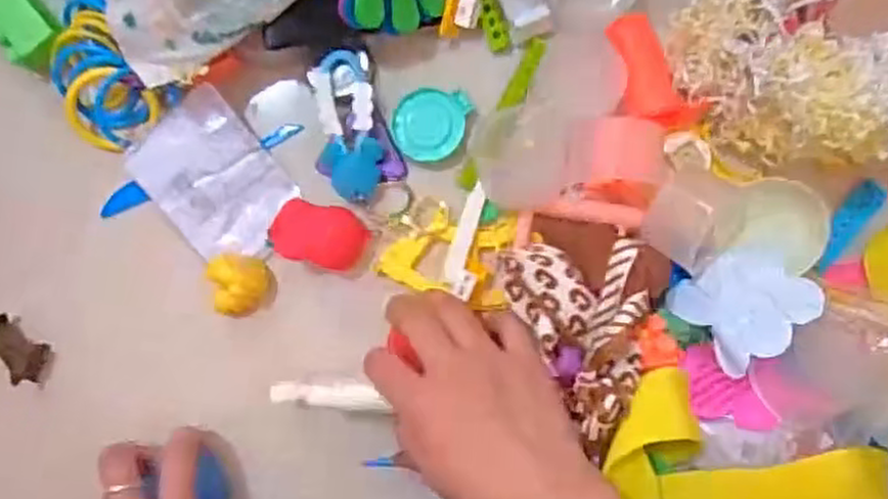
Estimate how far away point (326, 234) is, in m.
0.430
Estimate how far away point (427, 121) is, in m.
0.442
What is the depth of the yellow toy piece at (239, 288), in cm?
44.3
